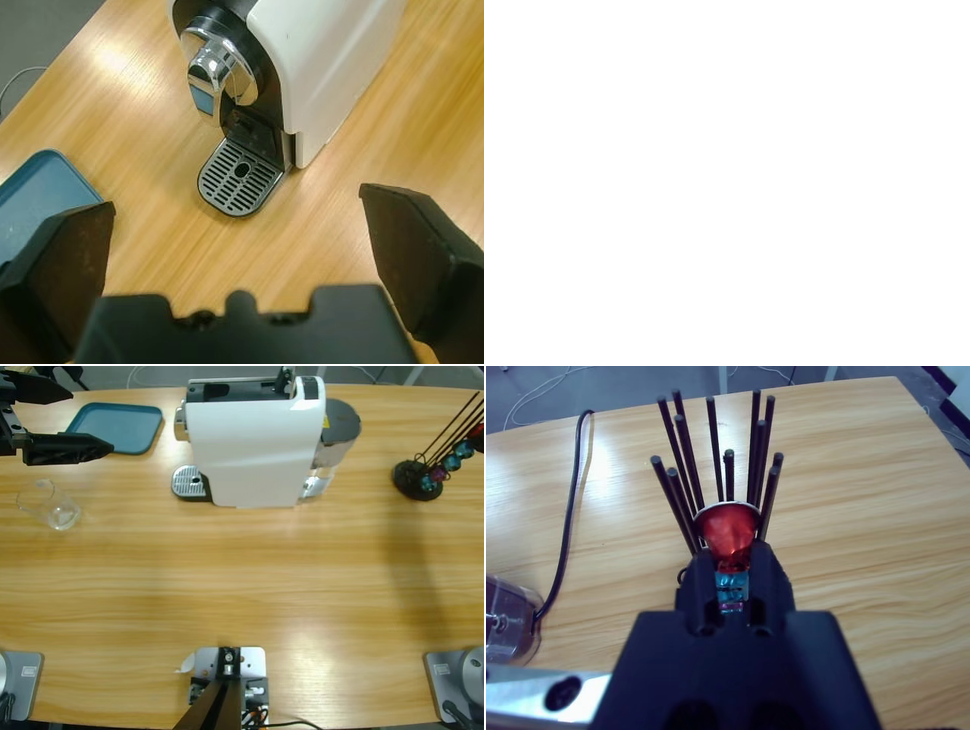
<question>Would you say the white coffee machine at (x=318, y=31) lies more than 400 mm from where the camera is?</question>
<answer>No.</answer>
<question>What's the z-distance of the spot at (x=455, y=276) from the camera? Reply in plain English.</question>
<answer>Close to 73 mm.</answer>
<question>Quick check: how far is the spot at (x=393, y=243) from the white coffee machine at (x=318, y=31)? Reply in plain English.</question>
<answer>163 mm</answer>
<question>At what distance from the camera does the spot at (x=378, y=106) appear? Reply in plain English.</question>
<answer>392 mm from the camera.</answer>
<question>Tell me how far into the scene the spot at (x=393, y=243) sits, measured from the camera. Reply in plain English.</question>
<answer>100 mm, roughly.</answer>
